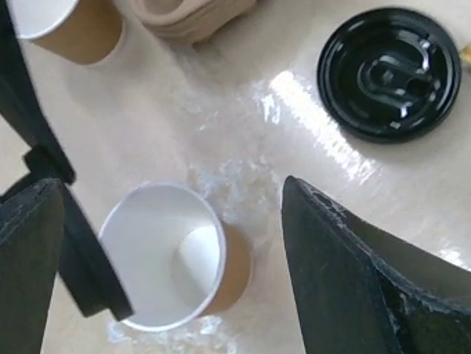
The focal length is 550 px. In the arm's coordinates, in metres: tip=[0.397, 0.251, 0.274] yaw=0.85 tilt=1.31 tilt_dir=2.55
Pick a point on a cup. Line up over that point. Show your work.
Cup: pixel (61, 8)
Where the gripper would land: (336, 287)
Offset right in the image ≈ -0.185 m
Offset up in the image ≈ 0.221 m
Image right, in the arm's axes = (cos(yaw), sin(yaw)) = (cos(0.85), sin(0.85)) = (0.660, 0.751)
Image up, in the arm's axes = (-sin(yaw), cos(yaw)) = (-0.751, 0.660)
Move = offset right × image right + offset up × image up = -0.185 × (0.660, 0.751) + 0.221 × (-0.751, 0.660) = (-0.288, 0.007) m
Target = tip + move = (0.397, 0.251) + (-0.288, 0.007) = (0.109, 0.258) m
Length of the move = √((-0.288)² + 0.007²) = 0.288 m
Lined up before the move (within 0.02 m)? 0.288 ≥ 0.02, so no
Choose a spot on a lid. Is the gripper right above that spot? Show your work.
Lid: pixel (390, 67)
Where the gripper would land: (336, 287)
Offset right in the image ≈ 0.056 m
Offset up in the image ≈ 0.136 m
Image right, in the arm's axes = (cos(yaw), sin(yaw)) = (cos(0.85), sin(0.85)) = (0.660, 0.751)
Image up, in the arm's axes = (-sin(yaw), cos(yaw)) = (-0.751, 0.660)
Move = offset right × image right + offset up × image up = 0.056 × (0.660, 0.751) + 0.136 × (-0.751, 0.660) = (-0.065, 0.132) m
Target = tip + move = (0.397, 0.251) + (-0.065, 0.132) = (0.332, 0.383) m
Length of the move = √((-0.065)² + 0.132²) = 0.147 m
Lined up (within 0.02 m)? 0.147 ≥ 0.02, so no
